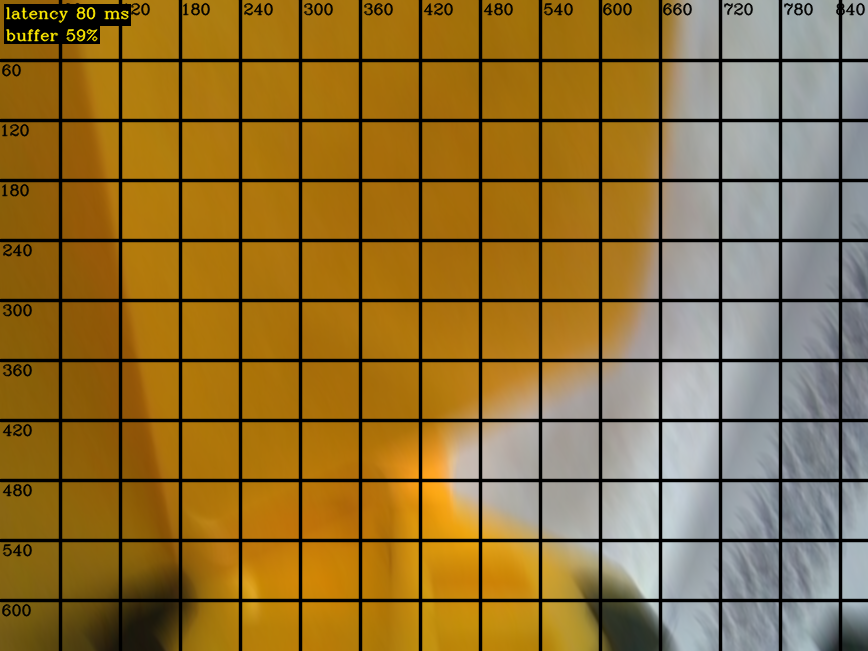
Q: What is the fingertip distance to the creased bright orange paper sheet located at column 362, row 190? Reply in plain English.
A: The gap is 51 millimetres.
